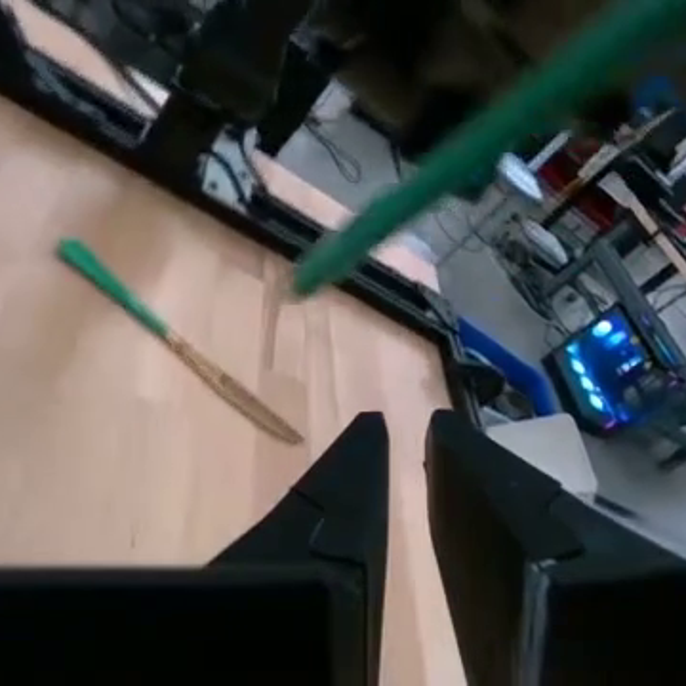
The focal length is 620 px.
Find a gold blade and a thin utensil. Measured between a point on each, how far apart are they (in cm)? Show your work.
Gold blade: pixel (218, 380), depth ≈ 46.3 cm
Thin utensil: pixel (75, 250), depth ≈ 45.1 cm
Difference across the image ≈ 13.9 cm
Depth difference = 46.3 - 45.1 = 1.2 cm
Straight-line distance = √(difference across the image² + depth difference²) = √(13.9² + 1.2²) = 14.0 cm
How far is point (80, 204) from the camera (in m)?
0.492
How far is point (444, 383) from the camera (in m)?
0.689
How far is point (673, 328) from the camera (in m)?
3.404
